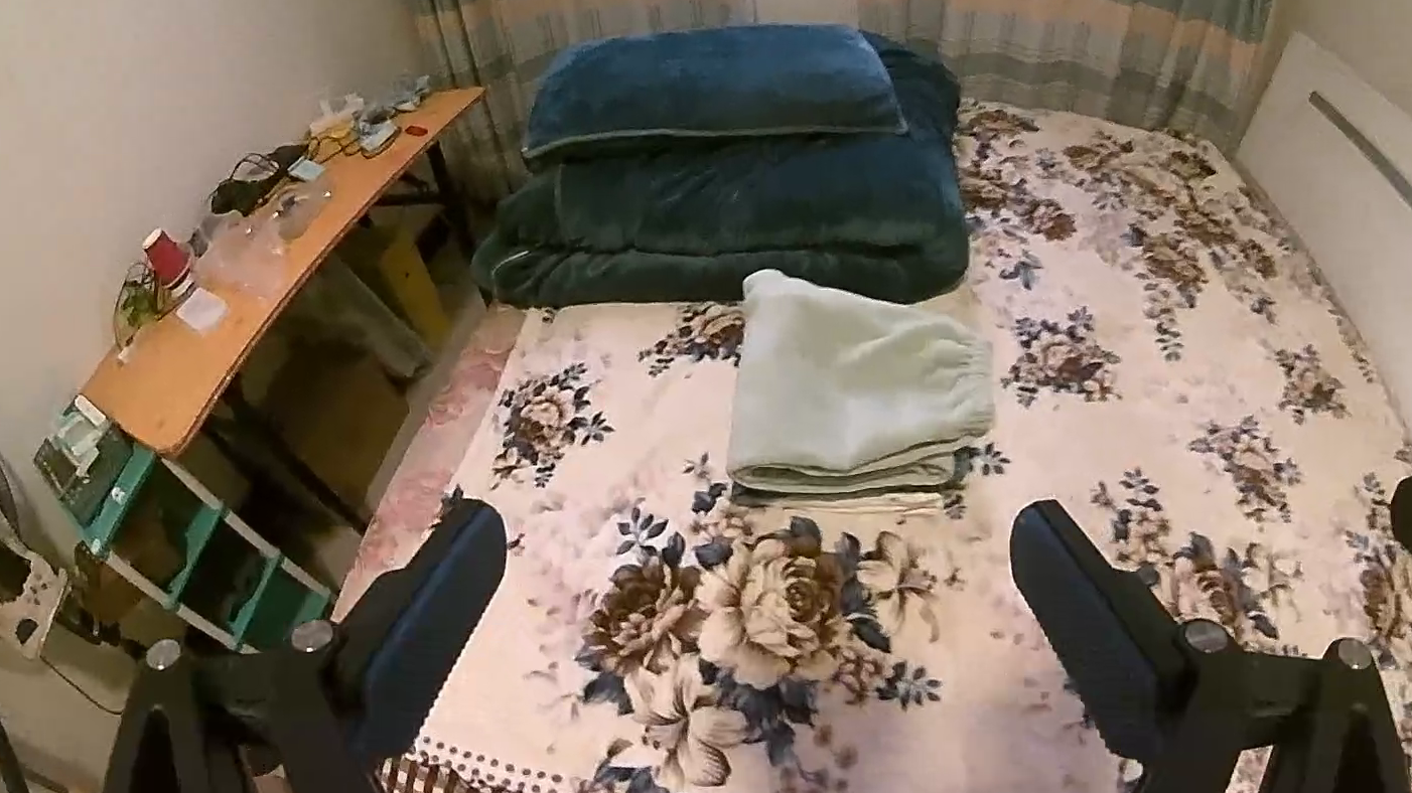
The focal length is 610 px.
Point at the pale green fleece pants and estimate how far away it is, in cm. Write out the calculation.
Position in the image: (856, 389)
Edge pixels: (855, 493), (874, 300)
Apparent span = sqrt((874 - 855)**2 + (493 - 300)**2) = 194 px
True span ~ 21.8 cm
Depth = focal length * true span / apparent span = 610 * 21.8 / 194 = 68.5 cm
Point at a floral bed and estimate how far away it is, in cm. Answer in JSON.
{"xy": [1153, 364], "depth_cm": 85.1}
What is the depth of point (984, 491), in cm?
69.9
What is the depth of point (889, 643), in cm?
57.0
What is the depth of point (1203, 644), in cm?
6.1
